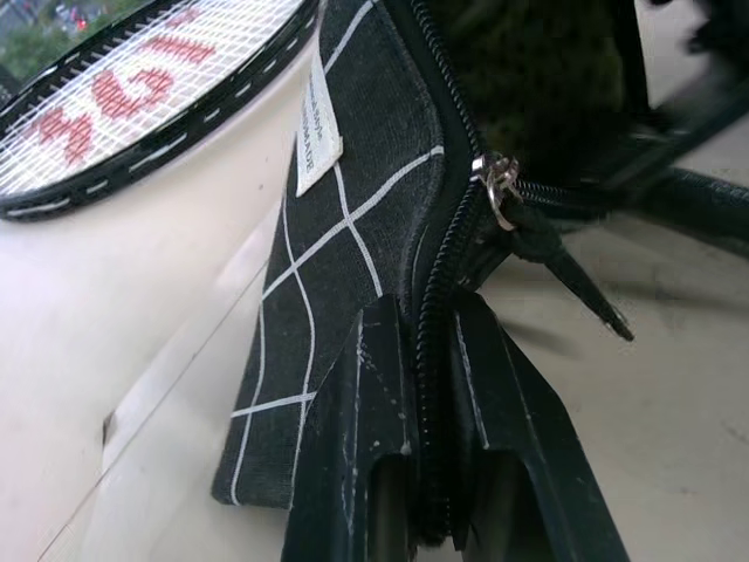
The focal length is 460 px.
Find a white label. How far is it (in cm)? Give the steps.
Location: (318, 139)
Edges: (319, 180), (321, 60)
Span in pixels = √((321 - 319)² + (180 - 60)²) = 120 px
Actual span ≈ 3.9 cm
Distance = focal length · actual span / span in pixels = 460 · 3.9 / 120 = 14.9 cm
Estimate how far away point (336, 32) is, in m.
0.14
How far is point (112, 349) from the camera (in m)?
0.20
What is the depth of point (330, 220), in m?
0.14
